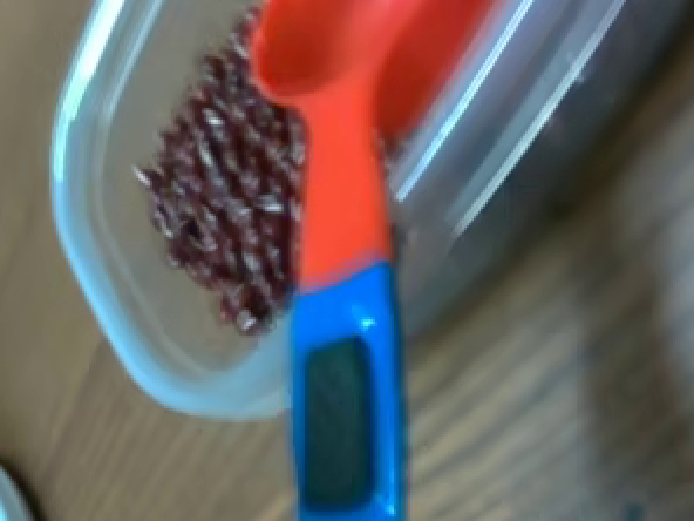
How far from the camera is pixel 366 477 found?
111 mm

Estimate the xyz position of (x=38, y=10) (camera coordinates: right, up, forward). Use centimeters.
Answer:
(-16.1, 13.2, 38.2)

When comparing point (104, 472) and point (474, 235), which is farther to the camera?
point (104, 472)

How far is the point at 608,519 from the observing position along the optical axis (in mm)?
182

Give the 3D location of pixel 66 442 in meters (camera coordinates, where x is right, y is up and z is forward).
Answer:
(-0.130, -0.085, 0.335)

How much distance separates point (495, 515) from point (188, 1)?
15.5cm

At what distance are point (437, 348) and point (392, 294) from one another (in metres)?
0.094

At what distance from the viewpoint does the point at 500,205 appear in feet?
0.571

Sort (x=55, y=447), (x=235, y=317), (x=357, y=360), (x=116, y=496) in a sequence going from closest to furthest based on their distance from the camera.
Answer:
(x=357, y=360) < (x=235, y=317) < (x=116, y=496) < (x=55, y=447)

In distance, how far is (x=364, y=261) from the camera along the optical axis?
12.7 cm

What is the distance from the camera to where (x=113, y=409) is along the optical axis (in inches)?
12.29

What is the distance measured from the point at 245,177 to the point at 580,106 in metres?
0.084

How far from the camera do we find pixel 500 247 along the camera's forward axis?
196 millimetres

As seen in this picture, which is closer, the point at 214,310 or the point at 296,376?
the point at 296,376

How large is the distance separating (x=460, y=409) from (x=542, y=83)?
0.105 m

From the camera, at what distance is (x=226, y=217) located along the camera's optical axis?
0.207 m

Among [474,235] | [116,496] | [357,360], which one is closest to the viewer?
[357,360]

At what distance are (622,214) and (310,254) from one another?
0.277ft

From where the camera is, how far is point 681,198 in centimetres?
17.9

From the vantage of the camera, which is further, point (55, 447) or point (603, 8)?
point (55, 447)

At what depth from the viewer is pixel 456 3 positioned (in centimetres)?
14.6

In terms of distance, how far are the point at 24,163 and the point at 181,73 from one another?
20.8cm

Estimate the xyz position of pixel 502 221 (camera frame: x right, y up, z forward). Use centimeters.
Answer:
(3.4, 0.8, 18.2)
